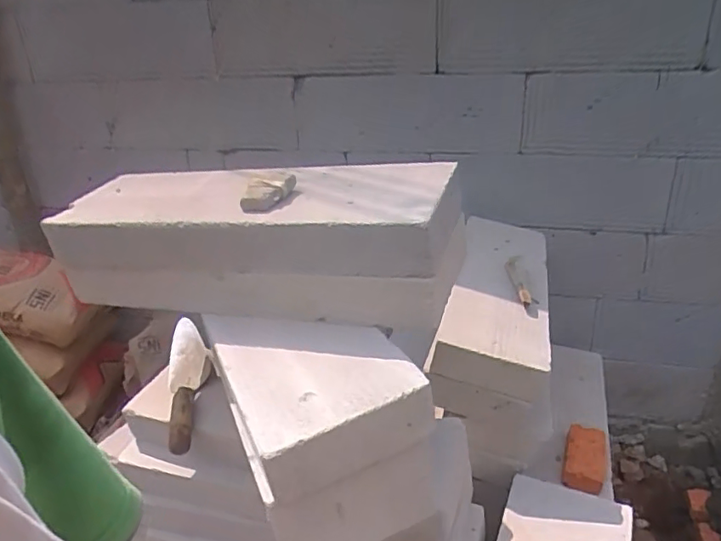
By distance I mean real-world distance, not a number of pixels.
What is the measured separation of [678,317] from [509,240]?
52.8 centimetres

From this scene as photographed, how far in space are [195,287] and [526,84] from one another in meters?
0.81

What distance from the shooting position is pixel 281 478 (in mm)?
583

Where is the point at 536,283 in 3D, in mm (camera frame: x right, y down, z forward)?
(347, 26, 1101)

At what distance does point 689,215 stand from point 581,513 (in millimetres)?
767

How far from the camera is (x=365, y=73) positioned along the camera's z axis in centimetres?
120.0

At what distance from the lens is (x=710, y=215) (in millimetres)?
1292

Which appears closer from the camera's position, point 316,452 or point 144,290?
point 316,452

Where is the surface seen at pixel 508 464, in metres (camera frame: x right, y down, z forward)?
(0.267, 0.348, 1.004)

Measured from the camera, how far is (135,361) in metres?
1.60

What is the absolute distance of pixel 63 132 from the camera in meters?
1.47

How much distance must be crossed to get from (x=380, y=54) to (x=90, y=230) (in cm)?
61.3

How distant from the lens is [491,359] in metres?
0.92

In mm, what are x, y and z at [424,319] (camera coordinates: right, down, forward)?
(78, 59, 678)

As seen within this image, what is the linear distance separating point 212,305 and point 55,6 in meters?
0.99

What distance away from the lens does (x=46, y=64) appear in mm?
1377

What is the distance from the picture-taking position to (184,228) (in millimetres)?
723

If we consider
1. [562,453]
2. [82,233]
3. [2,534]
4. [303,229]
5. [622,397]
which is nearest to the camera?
[2,534]

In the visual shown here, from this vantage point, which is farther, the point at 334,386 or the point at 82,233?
the point at 82,233

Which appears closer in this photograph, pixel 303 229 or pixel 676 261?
pixel 303 229

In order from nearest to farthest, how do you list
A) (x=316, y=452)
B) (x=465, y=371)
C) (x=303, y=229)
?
(x=316, y=452), (x=303, y=229), (x=465, y=371)

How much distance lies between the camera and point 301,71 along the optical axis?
121.7 cm

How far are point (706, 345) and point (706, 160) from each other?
47.9 cm
